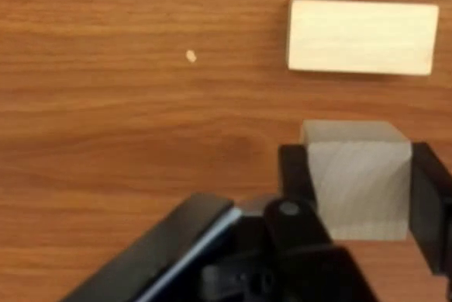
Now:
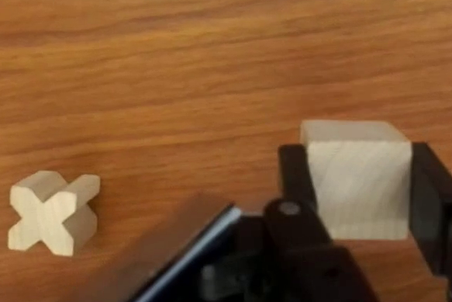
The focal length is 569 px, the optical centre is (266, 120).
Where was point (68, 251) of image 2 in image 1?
out of view
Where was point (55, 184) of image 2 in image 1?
hidden
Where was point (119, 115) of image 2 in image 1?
hidden
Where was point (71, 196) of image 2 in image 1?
out of view
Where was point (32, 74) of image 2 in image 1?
[105, 215]
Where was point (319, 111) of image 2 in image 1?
hidden
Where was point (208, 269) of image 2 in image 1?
on the gripper
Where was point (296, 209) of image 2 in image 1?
on the gripper
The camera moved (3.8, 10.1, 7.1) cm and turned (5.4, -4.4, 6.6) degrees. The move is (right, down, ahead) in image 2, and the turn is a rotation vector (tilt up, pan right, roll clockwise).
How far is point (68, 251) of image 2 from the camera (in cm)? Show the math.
Same point in image 1: out of view, so can't triangulate
Estimated depth: about 20.8 cm
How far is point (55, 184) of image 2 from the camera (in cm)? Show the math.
Same point in image 1: hidden, so can't triangulate
Estimated depth: about 21.8 cm
